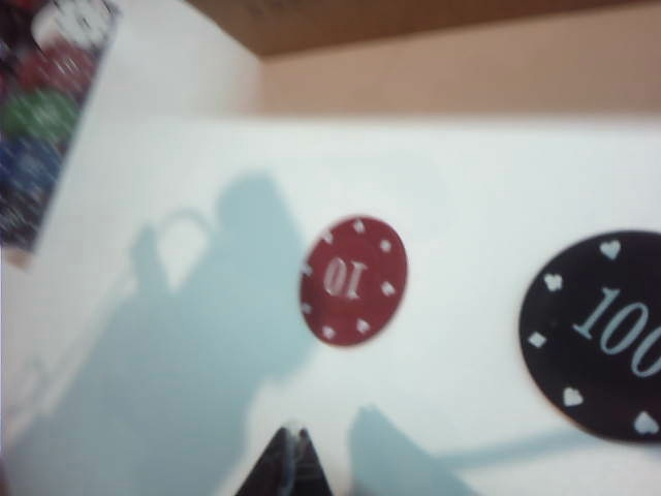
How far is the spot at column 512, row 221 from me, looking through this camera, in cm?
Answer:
11.1 cm.
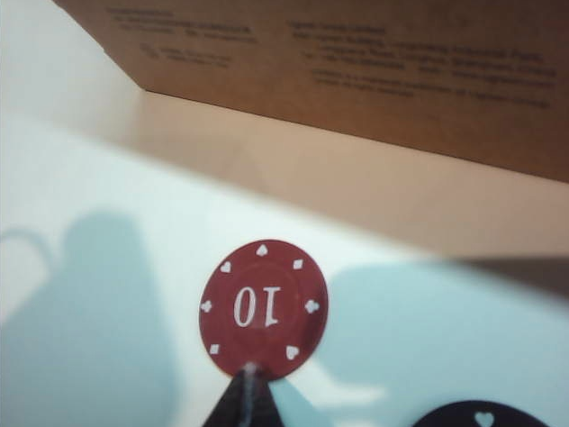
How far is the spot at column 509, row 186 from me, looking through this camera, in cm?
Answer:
10.0 cm.
